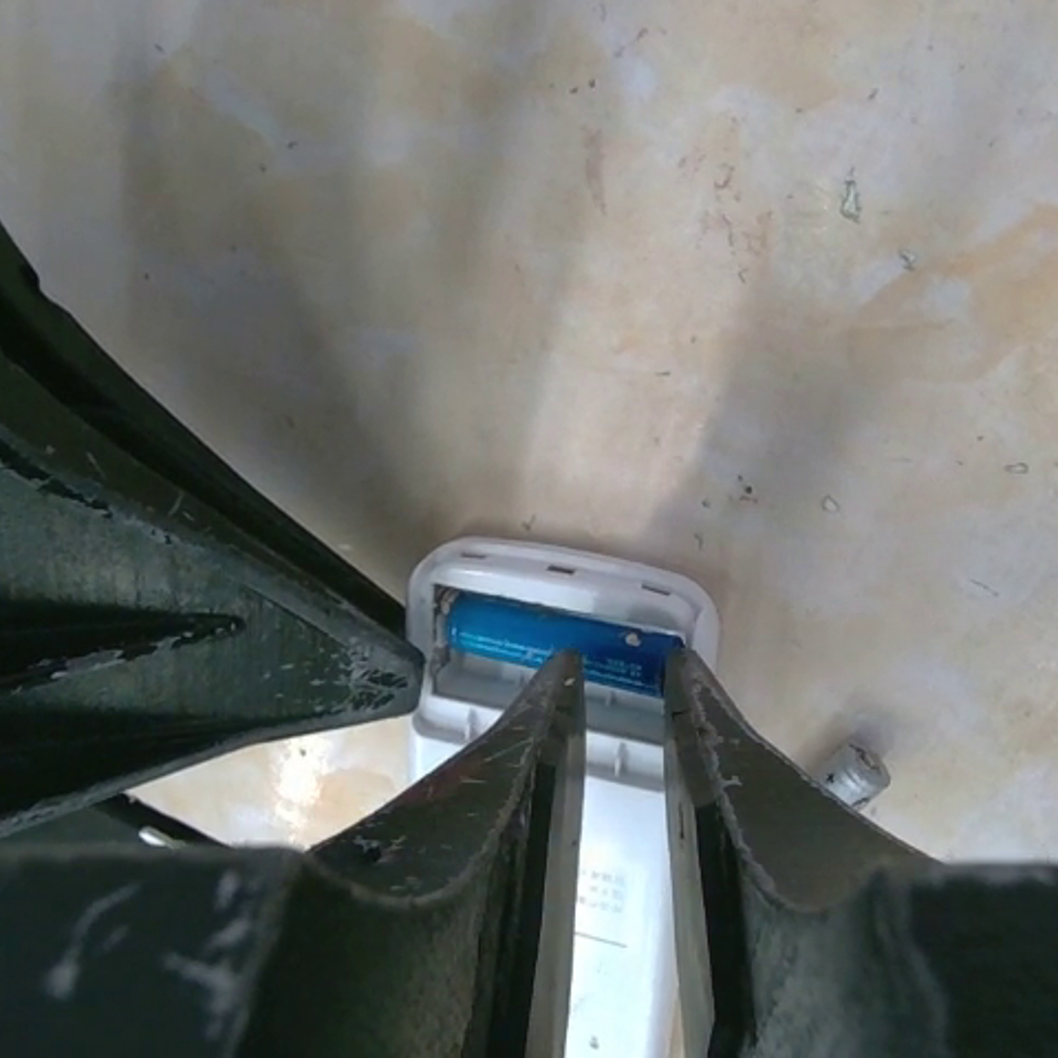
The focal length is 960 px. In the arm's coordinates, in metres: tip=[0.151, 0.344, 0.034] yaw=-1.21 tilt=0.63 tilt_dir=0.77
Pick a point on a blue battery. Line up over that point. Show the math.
Blue battery: at (503, 629)
Where the gripper would land: (640, 646)
Offset right in the picture ≈ -0.025 m
Offset up in the picture ≈ 0.000 m
Picture right, in the arm's axes = (cos(yaw), sin(yaw)) = (cos(-1.21), sin(-1.21)) = (0.353, -0.936)
Picture up, in the arm's axes = (-sin(yaw), cos(yaw)) = (0.936, 0.353)
Move = offset right × picture right + offset up × picture up = -0.025 × (0.353, -0.936) + 0.000 × (0.936, 0.353) = (-0.009, 0.023) m
Goal = tip + move = (0.151, 0.344) + (-0.009, 0.023) = (0.142, 0.367) m
Length of the move = √((-0.009)² + 0.023²) = 0.025 m
Lined up before moving (within 0.02 m)? 0.025 ≥ 0.02, so no
